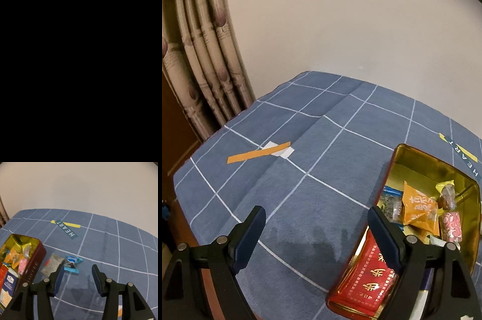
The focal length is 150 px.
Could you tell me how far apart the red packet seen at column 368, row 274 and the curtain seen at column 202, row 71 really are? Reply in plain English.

Roughly 38.4 inches in a straight line.

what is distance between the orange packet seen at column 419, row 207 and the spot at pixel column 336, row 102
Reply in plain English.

Best guess: 11.7 inches.

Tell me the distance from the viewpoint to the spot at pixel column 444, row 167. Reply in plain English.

Somewhere near 7.3 inches.

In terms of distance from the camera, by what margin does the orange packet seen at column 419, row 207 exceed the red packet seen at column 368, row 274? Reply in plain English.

The orange packet seen at column 419, row 207 sits 1.5 inches further back.

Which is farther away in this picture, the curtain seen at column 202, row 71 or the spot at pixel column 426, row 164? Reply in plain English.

The curtain seen at column 202, row 71 is the more distant one.

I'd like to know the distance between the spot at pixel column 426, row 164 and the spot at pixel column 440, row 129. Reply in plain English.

Just about 7.2 inches.

